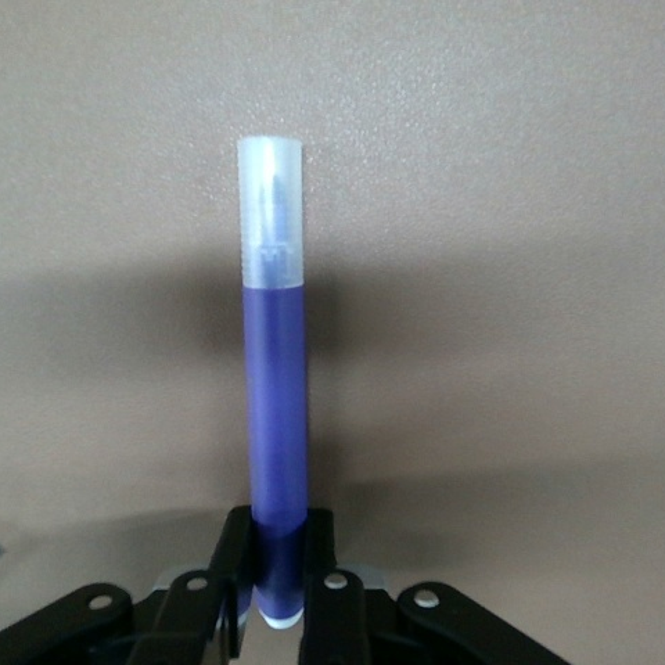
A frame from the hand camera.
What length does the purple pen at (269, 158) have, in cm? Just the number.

12.8

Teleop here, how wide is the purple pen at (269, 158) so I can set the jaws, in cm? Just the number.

1.4

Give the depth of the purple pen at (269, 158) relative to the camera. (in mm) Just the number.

123

